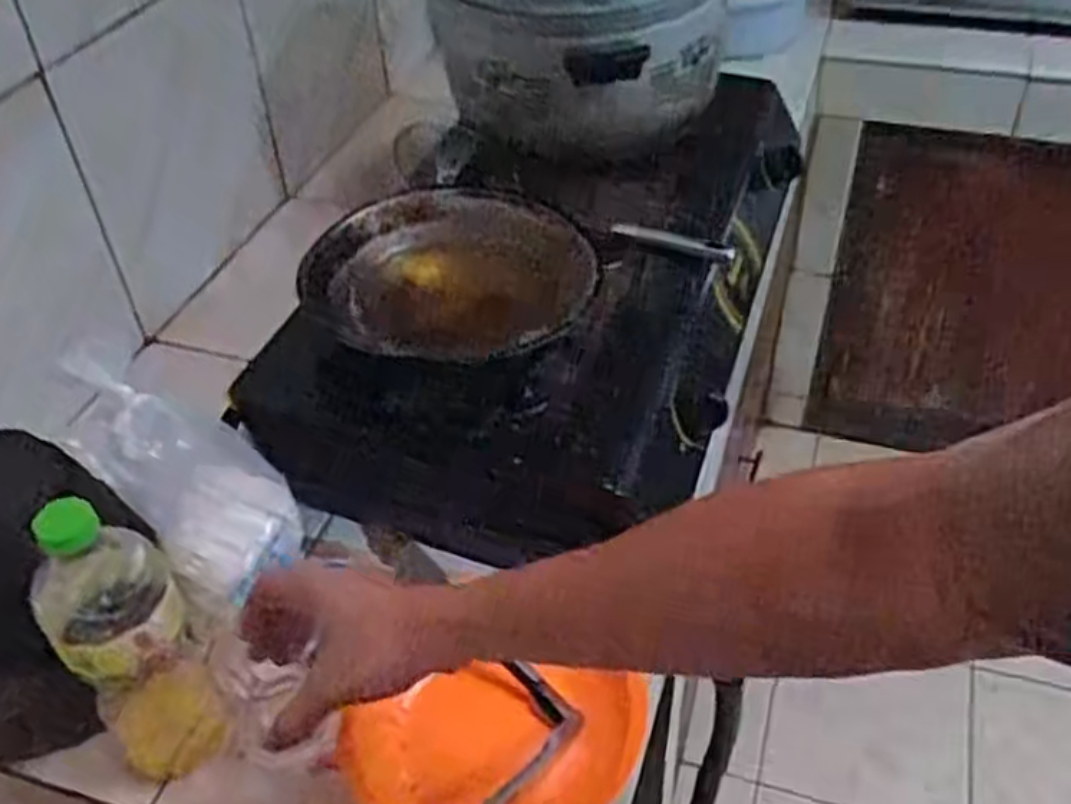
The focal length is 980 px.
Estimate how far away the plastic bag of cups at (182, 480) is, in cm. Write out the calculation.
Opposite edges: (82, 348), (271, 569)
Real size ≈ 20.4 cm
Size in the image = √((271 − 82)² + (569 − 348)²) = 291 px
Depth = focal length × real size ÷ size in the image = 980 × 20.4 ÷ 291 = 68.7 cm
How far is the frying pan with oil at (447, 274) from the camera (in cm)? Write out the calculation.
Opposite edges: (296, 274), (600, 274)
Real size ≈ 24.9 cm
Size in the image = 600 − 296 = 304 px
Depth = focal length × real size ÷ size in the image = 980 × 24.9 ÷ 304 = 80.3 cm
